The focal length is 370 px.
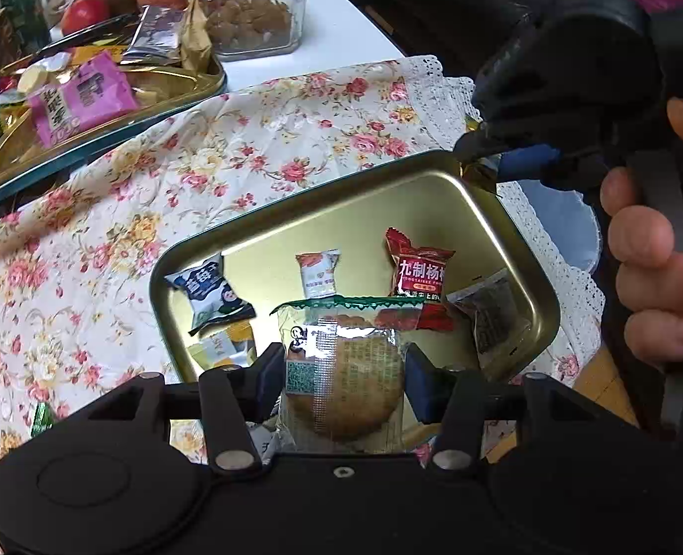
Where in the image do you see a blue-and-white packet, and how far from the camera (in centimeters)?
(213, 291), 26.1 centimeters

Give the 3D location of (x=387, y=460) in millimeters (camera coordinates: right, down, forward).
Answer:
(9, 34, 63)

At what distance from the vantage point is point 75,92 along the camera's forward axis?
25.1cm

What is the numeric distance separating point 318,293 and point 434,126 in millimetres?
245

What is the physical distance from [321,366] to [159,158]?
282 millimetres

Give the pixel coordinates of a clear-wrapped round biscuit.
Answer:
[342, 378]

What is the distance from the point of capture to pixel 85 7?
12.23 inches

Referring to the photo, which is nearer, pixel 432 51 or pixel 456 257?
pixel 456 257

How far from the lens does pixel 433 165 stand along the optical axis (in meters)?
0.353

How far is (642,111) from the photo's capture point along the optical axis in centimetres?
9.5

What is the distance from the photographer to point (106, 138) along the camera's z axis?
0.277 m

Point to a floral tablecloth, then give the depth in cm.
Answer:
(243, 150), 33.7 cm

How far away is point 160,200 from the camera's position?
1.002 ft

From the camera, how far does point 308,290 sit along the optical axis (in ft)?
0.946

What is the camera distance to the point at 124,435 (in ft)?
0.204

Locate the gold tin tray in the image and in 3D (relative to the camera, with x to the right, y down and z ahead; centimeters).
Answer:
[392,190], at (4.8, -8.3, 34.5)

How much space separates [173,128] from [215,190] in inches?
2.84

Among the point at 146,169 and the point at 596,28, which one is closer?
the point at 596,28

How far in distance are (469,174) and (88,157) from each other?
33.4 centimetres

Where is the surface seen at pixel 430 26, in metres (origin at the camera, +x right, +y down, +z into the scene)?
(0.213, -0.602, 0.721)

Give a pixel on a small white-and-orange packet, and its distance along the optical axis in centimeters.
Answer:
[318,273], 29.1 centimeters

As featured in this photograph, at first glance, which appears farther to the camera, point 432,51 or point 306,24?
point 432,51
